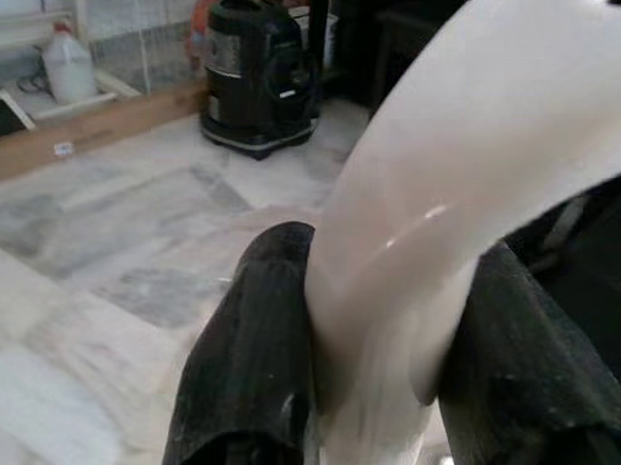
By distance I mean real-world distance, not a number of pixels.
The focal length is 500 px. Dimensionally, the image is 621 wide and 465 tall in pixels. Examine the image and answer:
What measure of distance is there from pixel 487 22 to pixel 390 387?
57 mm

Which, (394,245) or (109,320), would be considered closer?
(394,245)

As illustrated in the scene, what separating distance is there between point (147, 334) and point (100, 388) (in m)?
0.140

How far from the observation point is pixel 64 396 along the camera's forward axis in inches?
34.70

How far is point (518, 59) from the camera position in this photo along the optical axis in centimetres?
7.2

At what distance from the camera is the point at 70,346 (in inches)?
37.84

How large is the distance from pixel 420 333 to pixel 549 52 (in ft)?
0.140

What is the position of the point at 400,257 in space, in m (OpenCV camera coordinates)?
(0.013, 0.004, 0.073)

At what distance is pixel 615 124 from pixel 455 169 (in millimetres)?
21

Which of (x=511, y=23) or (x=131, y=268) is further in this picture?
(x=131, y=268)

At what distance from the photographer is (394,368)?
67 mm

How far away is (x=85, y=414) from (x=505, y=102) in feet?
3.141

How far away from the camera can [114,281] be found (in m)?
1.103

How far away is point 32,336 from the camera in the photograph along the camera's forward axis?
0.972 metres

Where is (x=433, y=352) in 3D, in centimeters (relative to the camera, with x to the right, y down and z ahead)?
(1.6, 1.6, 6.6)

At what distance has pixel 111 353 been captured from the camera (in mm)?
955

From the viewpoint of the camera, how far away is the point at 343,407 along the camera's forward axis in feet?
0.244

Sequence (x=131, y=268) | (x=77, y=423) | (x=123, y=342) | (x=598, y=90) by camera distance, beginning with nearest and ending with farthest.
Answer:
(x=598, y=90) < (x=77, y=423) < (x=123, y=342) < (x=131, y=268)

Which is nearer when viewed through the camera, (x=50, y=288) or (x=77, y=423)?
(x=77, y=423)

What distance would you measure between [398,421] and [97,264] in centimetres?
118.1

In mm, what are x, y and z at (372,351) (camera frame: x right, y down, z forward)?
(8, 16, 65)

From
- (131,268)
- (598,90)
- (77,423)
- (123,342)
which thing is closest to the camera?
(598,90)

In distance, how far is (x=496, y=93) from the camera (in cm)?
7.3
